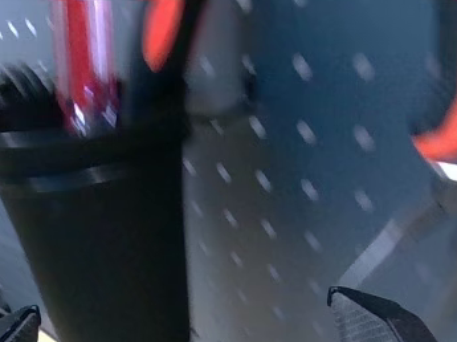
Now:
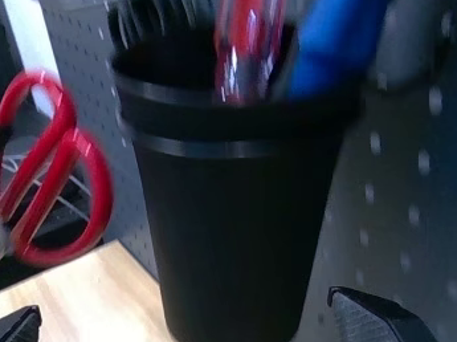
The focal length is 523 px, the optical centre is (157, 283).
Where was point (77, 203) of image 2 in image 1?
out of view
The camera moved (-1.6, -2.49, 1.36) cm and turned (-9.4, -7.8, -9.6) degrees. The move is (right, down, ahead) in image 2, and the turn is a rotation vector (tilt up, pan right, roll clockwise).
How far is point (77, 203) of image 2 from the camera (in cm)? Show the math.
Match in image 1: out of view, so can't triangulate
Depth by eye ≈ 84.4 cm
